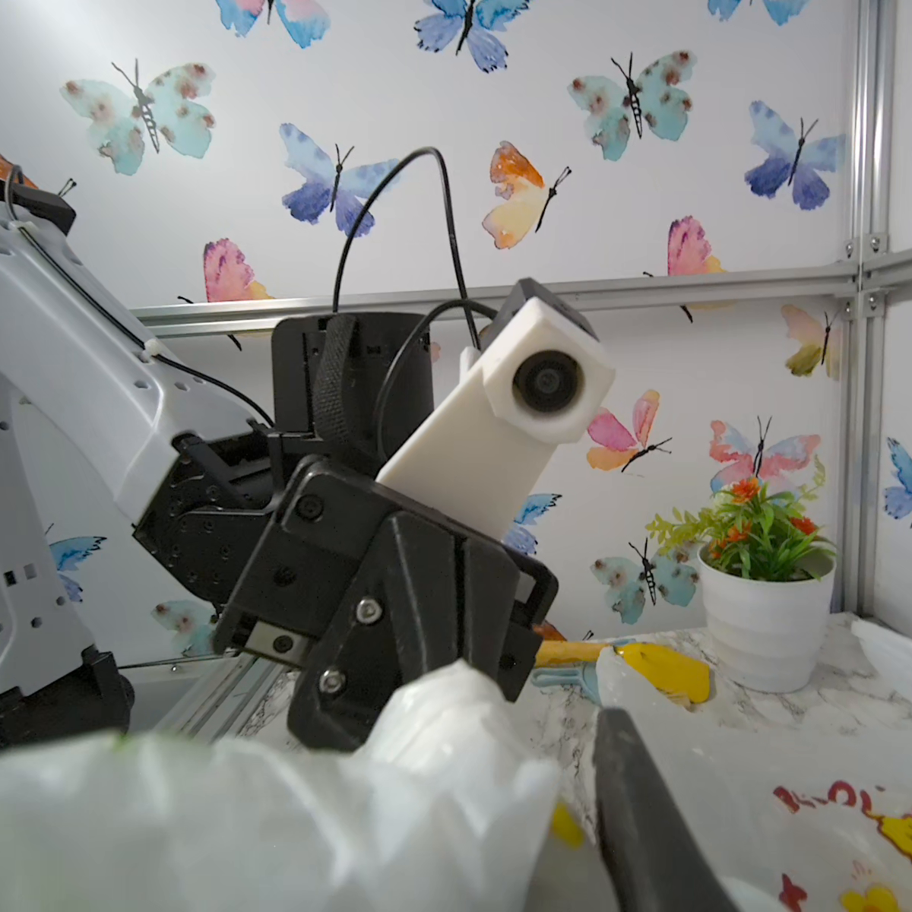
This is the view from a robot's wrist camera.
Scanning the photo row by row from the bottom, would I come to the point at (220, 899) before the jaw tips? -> yes
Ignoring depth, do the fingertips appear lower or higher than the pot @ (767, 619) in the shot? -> lower
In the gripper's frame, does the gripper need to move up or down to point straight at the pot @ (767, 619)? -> down
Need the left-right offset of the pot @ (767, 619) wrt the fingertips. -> right 21.7 centimeters
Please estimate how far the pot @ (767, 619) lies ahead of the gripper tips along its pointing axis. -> approx. 30.0 centimeters
